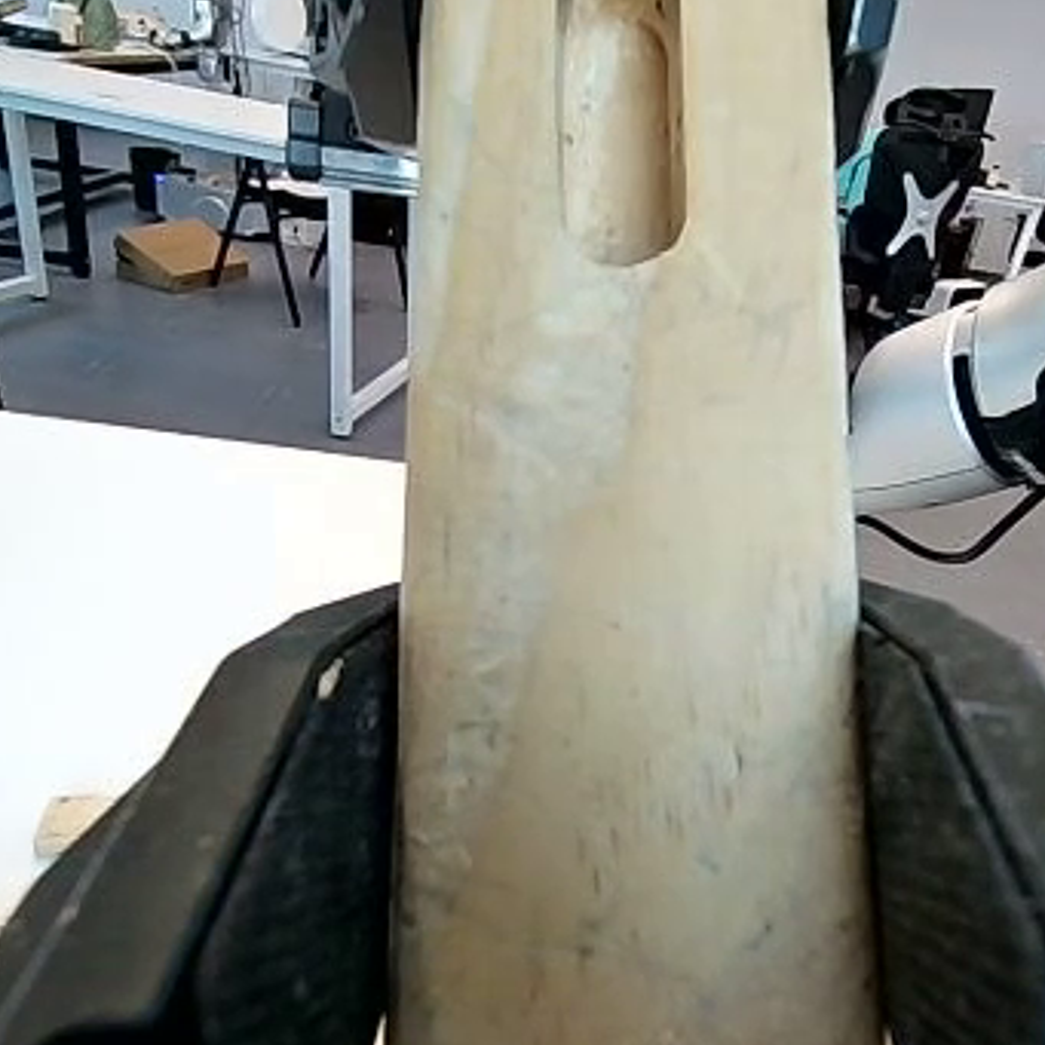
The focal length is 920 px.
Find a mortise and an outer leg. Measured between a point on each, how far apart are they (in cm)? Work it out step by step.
Mortise: at (620, 84), depth ≈ 9.1 cm
Outer leg: at (635, 1022), depth ≈ 7.2 cm
Offset in the image plane ≈ 8.2 cm
Depth offset = 9.1 - 7.2 = 1.9 cm
Distance = sqrt(offset in the image plane^2 + depth offset^2) = sqrt(8.2^2 + 1.9^2) = 8.4 cm
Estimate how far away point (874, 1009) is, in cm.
7.4
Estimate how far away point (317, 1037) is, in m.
0.064
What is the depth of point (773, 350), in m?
0.084
